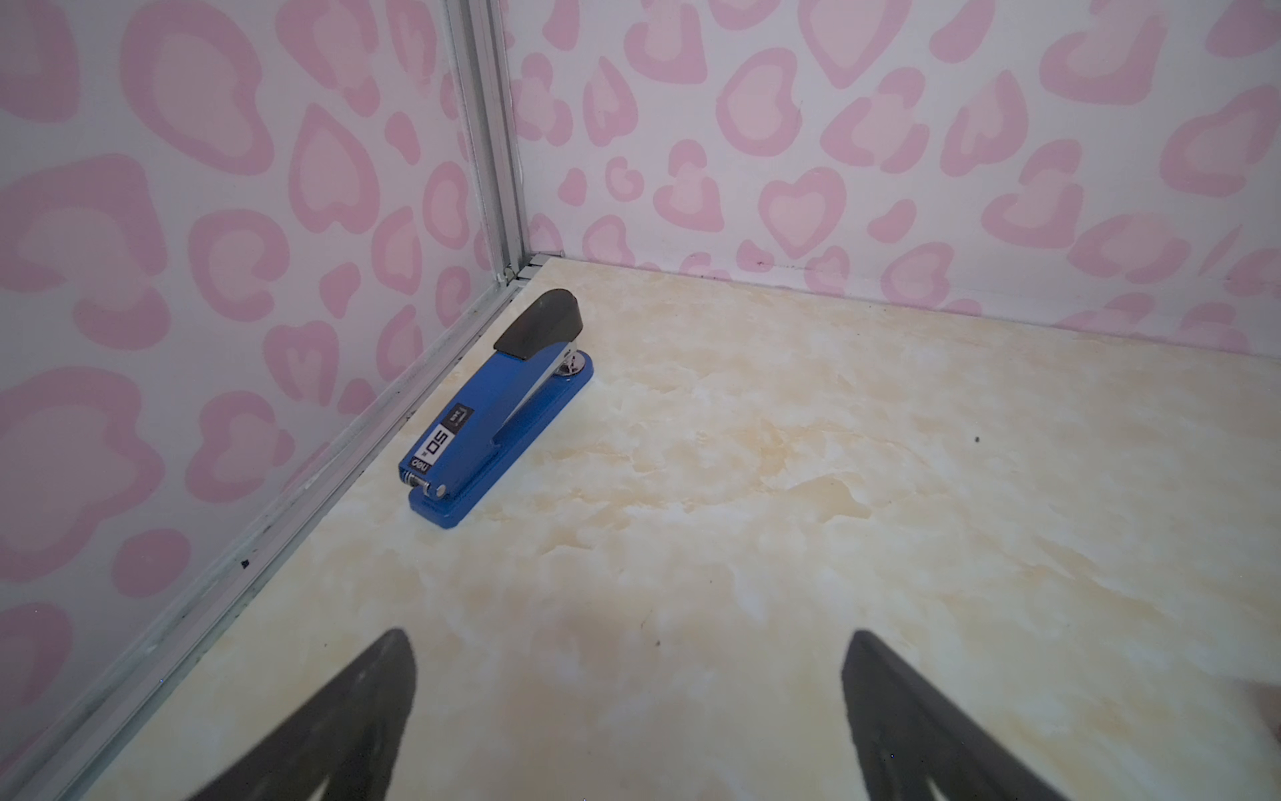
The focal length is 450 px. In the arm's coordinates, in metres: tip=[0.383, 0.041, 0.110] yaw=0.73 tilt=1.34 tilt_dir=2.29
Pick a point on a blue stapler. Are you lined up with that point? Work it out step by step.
Blue stapler: pixel (496, 409)
Spot straight below the gripper: (621, 786)
Offset right in the image ≈ -0.071 m
Offset up in the image ≈ 0.149 m
Image right, in the arm's axes = (cos(yaw), sin(yaw)) = (cos(0.73), sin(0.73)) = (0.745, 0.667)
Image up, in the arm's axes = (-sin(yaw), cos(yaw)) = (-0.667, 0.745)
Move = offset right · image right + offset up · image up = -0.071 · (0.745, 0.667) + 0.149 · (-0.667, 0.745) = (-0.152, 0.064) m
Target = tip + move = (0.383, 0.041) + (-0.152, 0.064) = (0.231, 0.105) m
Length of the move = √((-0.152)² + 0.064²) = 0.165 m
Lined up (within 0.02 m)? 0.165 ≥ 0.02, so no
